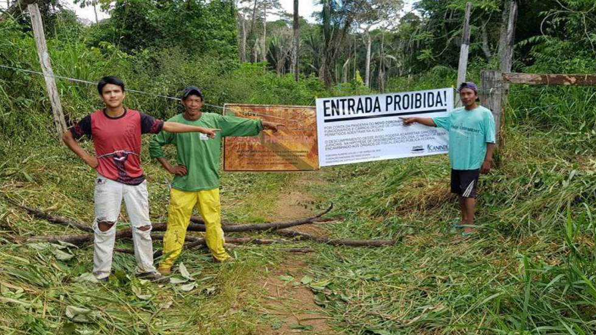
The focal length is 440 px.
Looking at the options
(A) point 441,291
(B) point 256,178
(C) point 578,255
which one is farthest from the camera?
(B) point 256,178

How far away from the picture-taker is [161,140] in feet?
12.5

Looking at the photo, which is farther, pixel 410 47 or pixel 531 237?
pixel 410 47

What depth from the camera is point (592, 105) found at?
5.41 meters

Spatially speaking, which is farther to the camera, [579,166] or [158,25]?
[158,25]

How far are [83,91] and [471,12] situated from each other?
11235 millimetres

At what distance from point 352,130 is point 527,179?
6.12 feet

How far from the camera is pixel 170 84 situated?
911cm

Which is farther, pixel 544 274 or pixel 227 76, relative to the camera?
pixel 227 76

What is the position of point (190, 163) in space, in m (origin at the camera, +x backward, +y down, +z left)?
(-3.72, -0.04, 0.91)

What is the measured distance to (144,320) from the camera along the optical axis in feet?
9.17

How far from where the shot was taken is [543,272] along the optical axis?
8.87 feet

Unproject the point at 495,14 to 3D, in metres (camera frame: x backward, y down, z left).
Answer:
(-13.31, -4.61, -5.95)

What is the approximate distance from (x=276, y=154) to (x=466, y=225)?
2.06 m

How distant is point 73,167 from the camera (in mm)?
5385

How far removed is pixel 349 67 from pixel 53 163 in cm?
4283

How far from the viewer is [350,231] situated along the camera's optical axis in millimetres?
5175

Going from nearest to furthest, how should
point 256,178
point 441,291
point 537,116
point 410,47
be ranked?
point 441,291 → point 537,116 → point 256,178 → point 410,47

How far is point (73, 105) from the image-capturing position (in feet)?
19.7

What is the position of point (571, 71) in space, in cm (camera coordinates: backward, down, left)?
(-663, -145, -410)

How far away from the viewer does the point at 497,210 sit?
4.49 meters

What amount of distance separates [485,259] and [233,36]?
54.0 feet

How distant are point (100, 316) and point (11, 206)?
2052 millimetres
